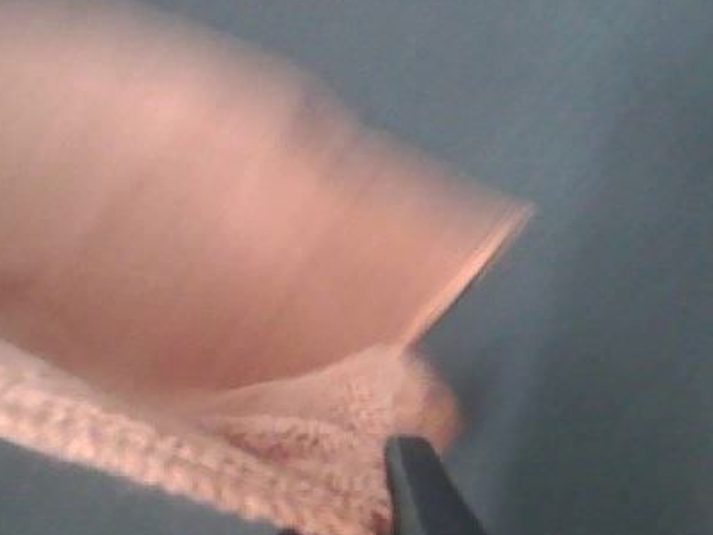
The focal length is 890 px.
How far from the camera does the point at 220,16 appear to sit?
34.3 centimetres

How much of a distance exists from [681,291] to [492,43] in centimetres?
11.7

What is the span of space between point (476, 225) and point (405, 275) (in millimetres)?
32

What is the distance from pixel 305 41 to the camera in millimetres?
341

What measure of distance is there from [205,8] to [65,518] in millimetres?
191

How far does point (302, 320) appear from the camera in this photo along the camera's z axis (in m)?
0.306

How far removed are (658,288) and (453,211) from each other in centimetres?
7.7

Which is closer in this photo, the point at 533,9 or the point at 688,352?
the point at 688,352

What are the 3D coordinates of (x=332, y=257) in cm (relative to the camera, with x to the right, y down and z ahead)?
(-0.8, -0.3, 31.3)

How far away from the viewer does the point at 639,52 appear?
13.48 inches

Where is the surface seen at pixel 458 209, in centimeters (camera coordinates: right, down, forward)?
(3.7, -2.1, 32.1)

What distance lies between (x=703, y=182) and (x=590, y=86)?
0.055m

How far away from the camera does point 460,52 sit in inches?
13.42

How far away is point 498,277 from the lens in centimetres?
31.5

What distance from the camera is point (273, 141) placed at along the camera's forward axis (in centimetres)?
32.6

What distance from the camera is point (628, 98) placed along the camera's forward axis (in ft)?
1.102

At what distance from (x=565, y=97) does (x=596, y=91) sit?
1.2cm

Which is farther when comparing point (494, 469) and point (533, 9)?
point (533, 9)

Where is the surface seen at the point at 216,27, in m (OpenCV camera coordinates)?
(-0.053, -0.091, 0.342)

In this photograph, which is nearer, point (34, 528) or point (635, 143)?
point (34, 528)

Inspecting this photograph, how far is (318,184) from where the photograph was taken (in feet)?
1.055
